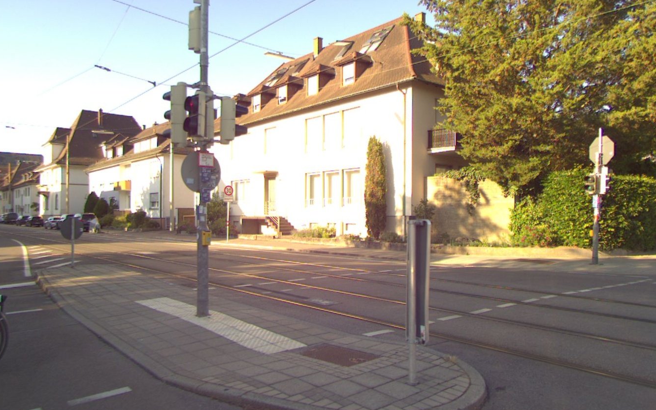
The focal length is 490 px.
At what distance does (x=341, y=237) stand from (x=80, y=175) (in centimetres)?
5687

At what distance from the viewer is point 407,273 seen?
39.4 ft

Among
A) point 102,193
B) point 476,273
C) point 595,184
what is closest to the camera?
point 476,273

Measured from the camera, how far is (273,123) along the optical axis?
31267mm

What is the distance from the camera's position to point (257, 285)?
396 inches

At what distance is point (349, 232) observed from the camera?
2499 centimetres

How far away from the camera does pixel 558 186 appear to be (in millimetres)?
18904

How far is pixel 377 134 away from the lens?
81.0 ft

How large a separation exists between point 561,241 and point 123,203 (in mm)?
46526

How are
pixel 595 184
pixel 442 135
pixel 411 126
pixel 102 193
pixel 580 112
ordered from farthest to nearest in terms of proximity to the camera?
pixel 102 193
pixel 442 135
pixel 411 126
pixel 580 112
pixel 595 184

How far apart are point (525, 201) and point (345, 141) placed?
31.9 ft

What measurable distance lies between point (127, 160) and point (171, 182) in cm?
1282

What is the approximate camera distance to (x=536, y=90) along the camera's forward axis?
1674 cm

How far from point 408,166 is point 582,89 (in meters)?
7.46

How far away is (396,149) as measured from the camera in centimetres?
2385

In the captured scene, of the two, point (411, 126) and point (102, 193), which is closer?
point (411, 126)

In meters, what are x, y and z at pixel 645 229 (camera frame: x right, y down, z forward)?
(12.09, 0.92, 19.74)

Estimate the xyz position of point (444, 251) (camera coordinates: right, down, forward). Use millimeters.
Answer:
(4469, 1746, 19320)

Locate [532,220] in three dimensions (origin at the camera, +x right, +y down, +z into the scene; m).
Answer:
(7.90, 0.60, 19.78)

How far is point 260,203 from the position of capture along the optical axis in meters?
32.3

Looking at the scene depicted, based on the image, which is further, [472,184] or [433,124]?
[433,124]

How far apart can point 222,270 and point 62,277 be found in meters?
3.76

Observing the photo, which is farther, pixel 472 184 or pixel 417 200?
pixel 417 200
